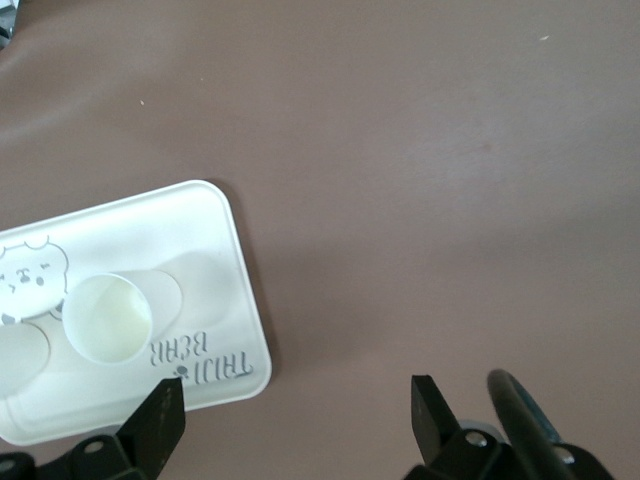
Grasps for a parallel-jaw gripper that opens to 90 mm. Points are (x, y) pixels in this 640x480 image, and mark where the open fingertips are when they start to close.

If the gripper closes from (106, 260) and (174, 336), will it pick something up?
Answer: Yes

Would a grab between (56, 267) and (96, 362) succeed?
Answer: No

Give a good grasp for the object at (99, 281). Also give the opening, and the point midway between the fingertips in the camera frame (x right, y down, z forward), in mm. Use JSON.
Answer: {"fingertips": [[101, 264], [145, 359]], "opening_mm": 90, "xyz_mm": [-170, 60, 330]}

